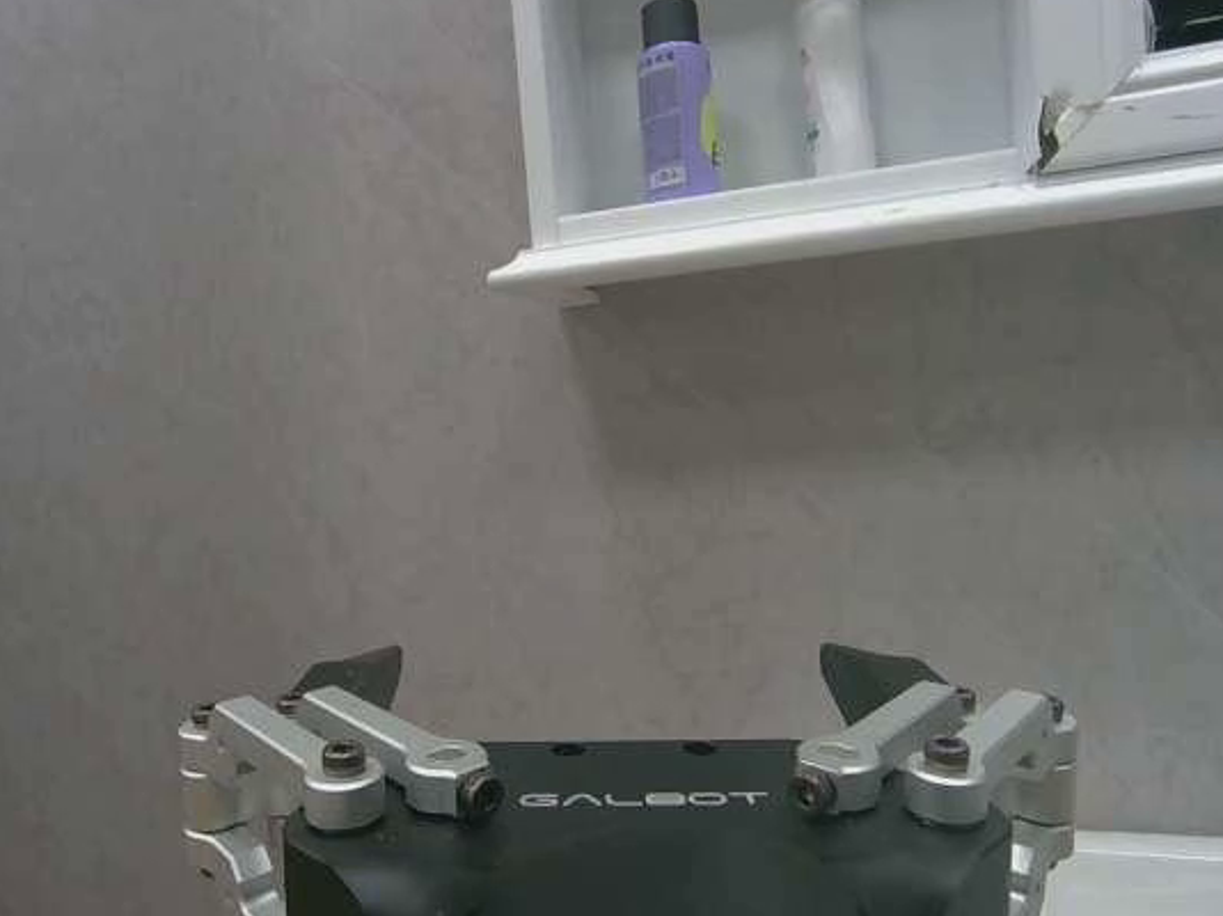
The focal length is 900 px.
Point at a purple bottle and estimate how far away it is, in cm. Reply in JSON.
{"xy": [679, 111], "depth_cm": 50.8}
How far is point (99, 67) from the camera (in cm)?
72.7
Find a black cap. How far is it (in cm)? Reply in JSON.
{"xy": [672, 19], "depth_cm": 50.9}
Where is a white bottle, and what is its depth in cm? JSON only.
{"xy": [830, 10], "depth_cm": 51.8}
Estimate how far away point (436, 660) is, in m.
0.682
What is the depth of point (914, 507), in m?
0.570
